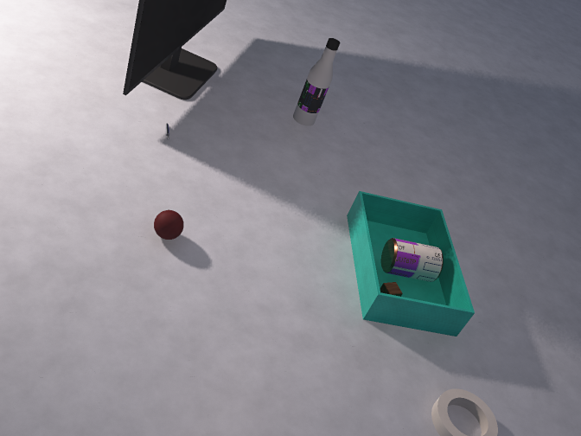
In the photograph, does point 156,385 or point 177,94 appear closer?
point 156,385

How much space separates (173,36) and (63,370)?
2.885 feet

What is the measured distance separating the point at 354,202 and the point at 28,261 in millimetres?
689

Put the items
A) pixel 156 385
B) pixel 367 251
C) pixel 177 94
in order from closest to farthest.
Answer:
pixel 156 385 → pixel 367 251 → pixel 177 94

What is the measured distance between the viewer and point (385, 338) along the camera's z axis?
1.26 metres

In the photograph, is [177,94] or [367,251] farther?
[177,94]

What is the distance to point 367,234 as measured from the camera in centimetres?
135.0

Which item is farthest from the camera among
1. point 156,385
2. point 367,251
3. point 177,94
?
point 177,94

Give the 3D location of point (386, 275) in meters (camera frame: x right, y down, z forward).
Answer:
(0.201, 0.120, 1.388)

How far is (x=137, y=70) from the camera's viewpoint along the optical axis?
1443 mm

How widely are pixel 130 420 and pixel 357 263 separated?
581mm

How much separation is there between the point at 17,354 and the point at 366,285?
640mm

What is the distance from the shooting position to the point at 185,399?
1030 millimetres

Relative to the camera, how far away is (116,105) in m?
1.53

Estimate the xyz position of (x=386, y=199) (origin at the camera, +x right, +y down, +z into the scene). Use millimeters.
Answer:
(212, -41, 1465)

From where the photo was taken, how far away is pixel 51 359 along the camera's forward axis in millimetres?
1007

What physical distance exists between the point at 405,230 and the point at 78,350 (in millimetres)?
790

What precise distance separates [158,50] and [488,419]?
40.97 inches

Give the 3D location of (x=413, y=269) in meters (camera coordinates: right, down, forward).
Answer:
(0.251, 0.105, 1.357)

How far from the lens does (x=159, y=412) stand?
1000mm

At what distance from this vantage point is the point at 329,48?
1598mm

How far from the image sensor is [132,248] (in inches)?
48.20
